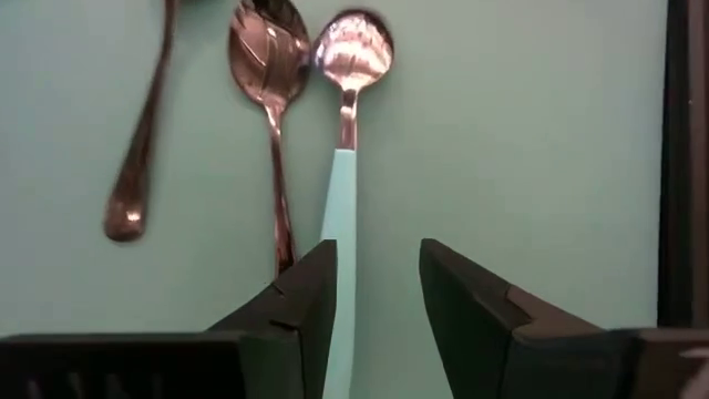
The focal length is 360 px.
the mint-handled spoon at 345,166 horizontal offset from tool tip: Left: 0.014 meters
required vertical end effector shift to the mint-handled spoon at 345,166, wrist frame: Up: 0.012 meters
sensor-to-mint-handled spoon at 345,166 distance: 0.162 meters
